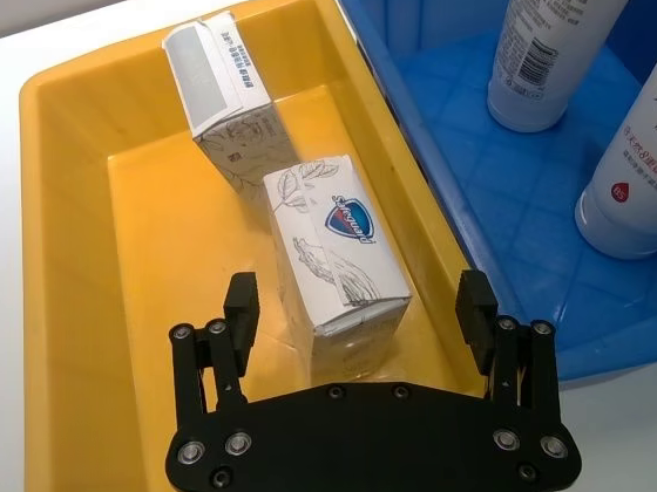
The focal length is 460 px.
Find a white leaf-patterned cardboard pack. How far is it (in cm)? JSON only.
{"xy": [231, 113], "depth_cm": 18.1}
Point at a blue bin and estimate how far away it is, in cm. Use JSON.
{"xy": [425, 12], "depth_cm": 29.4}
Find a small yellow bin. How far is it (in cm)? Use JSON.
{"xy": [140, 234], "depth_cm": 28.2}
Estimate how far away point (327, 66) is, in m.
0.292
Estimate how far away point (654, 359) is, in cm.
15.9
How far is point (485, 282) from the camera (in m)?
0.164
